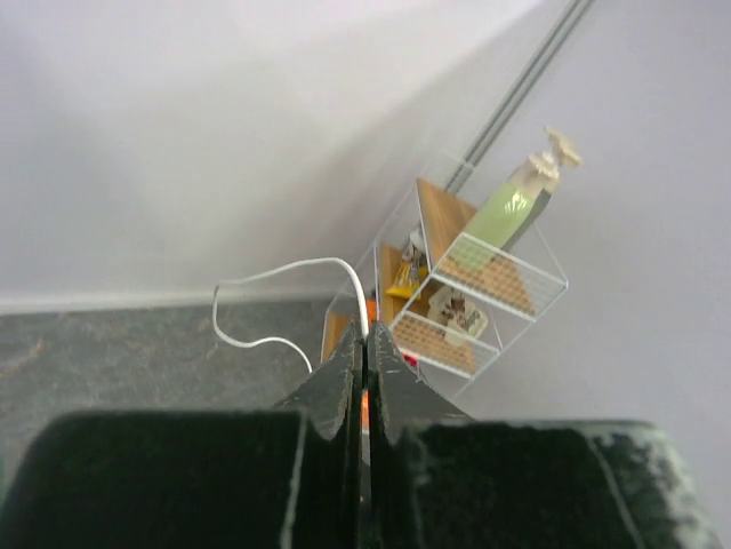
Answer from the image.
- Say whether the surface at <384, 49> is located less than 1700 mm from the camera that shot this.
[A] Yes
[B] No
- A
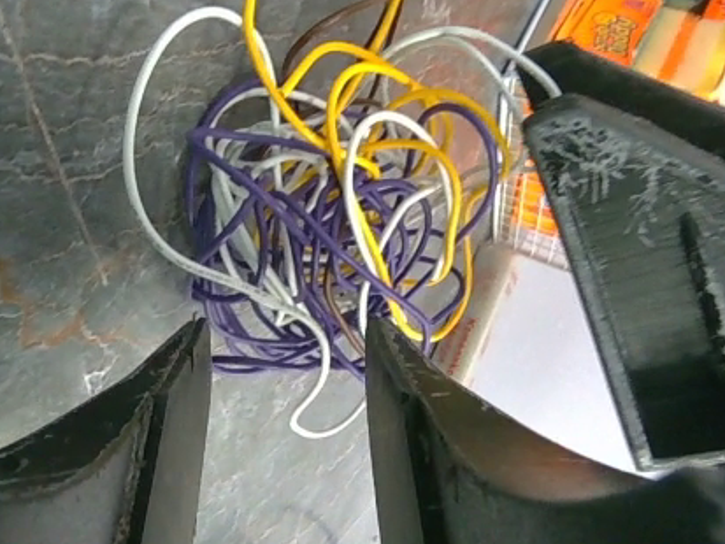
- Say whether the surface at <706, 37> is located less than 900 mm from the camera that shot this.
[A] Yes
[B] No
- A
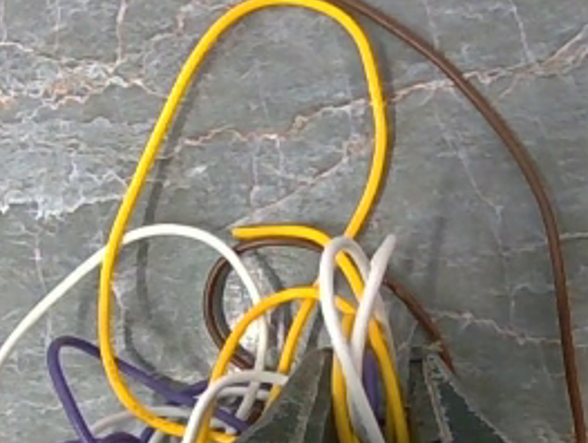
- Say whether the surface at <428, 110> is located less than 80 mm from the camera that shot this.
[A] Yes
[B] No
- B
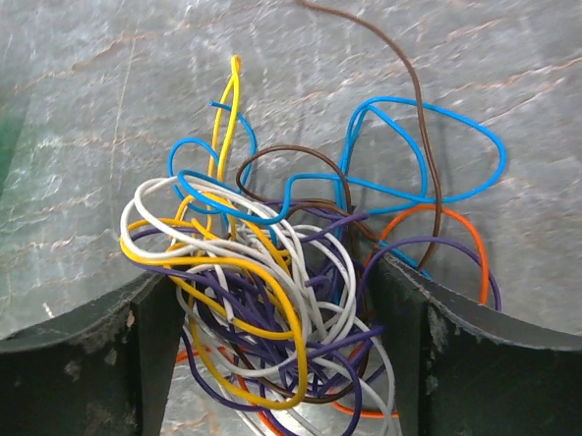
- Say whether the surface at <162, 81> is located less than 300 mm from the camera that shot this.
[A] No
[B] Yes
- B
